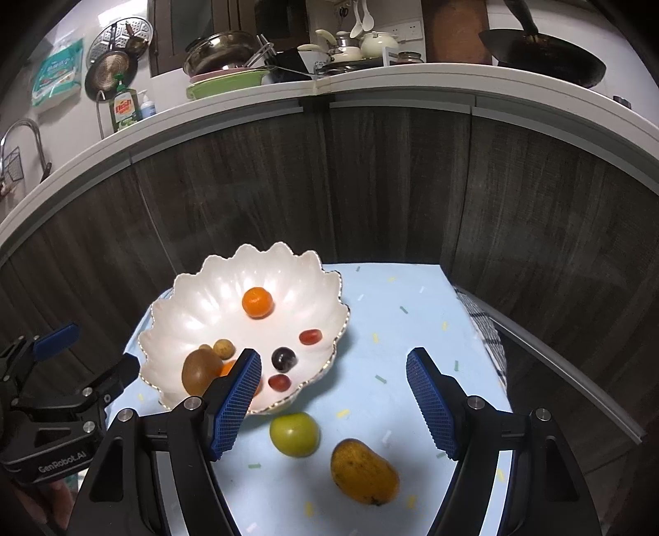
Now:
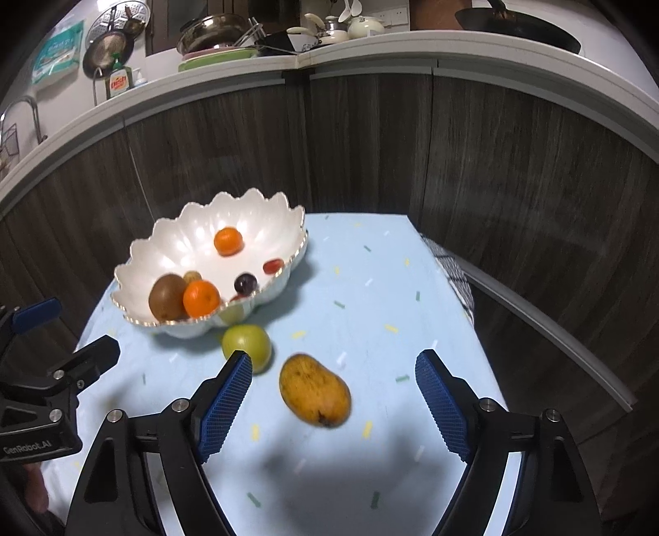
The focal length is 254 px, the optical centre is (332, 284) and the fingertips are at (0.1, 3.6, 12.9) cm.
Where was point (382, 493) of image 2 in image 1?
out of view
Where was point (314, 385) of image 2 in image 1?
[367, 474]
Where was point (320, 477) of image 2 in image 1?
out of view
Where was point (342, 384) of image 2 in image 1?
[392, 471]
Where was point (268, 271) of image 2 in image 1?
[305, 342]
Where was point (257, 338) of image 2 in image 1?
[306, 428]
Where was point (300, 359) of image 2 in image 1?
[350, 446]
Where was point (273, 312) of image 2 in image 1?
[315, 390]
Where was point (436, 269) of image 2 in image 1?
[473, 332]
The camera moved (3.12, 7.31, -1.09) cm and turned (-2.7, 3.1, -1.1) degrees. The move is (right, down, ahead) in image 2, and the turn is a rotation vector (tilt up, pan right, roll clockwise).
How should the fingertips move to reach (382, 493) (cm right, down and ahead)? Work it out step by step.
In image 1: out of view, so can't triangulate
Depth ≈ 14.2 cm
Right of the camera ≈ 3.8 cm
Down from the camera ≈ 16.0 cm
From the fingertips = (right, down, depth) - fingertips = (3.8, 16.0, 14.2) - (0.1, 3.6, 12.9) = (3.7, 12.4, 1.3) cm
Would the fingertips close on that exact spot? no
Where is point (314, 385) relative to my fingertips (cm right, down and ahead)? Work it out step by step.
In image 1: (367, 474)
Lens distortion: too large to triangulate
Depth ≈ 18.6 cm
Right of the camera ≈ -1.5 cm
Down from the camera ≈ 7.8 cm
From the fingertips = (right, down, depth) - fingertips = (-1.5, 7.8, 18.6) - (0.1, 3.6, 12.9) = (-1.6, 4.2, 5.7) cm
Would the fingertips close on that exact spot? no
